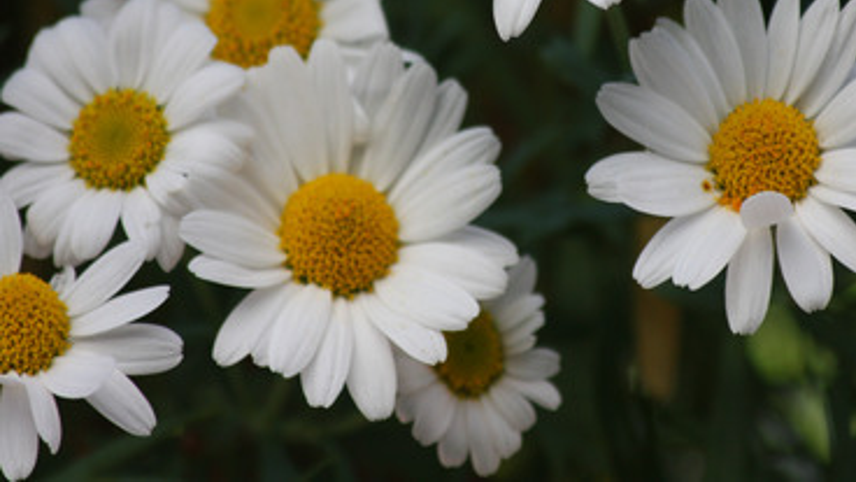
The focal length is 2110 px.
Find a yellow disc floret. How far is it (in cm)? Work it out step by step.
Location: (338, 234)
Endpoints: (296, 192), (382, 275)
Apparent size = sqrt((382 - 296)^2 + (275 - 192)^2) = 120 px
True size: about 1.2 cm
Distance = focal length * true size / apparent size = 2110 * 1.2 / 120 = 21.1 cm
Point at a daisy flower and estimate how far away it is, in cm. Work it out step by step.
Location: (350, 222)
Endpoints: (326, 403), (382, 45)
Apparent size = sqrt((382 - 326)^2 + (403 - 45)^2) = 362 px
True size: about 3.7 cm
Distance = focal length * true size / apparent size = 2110 * 3.7 / 362 = 21.6 cm
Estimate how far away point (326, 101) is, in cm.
21.9
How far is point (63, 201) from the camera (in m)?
0.220
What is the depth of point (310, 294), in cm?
21.4
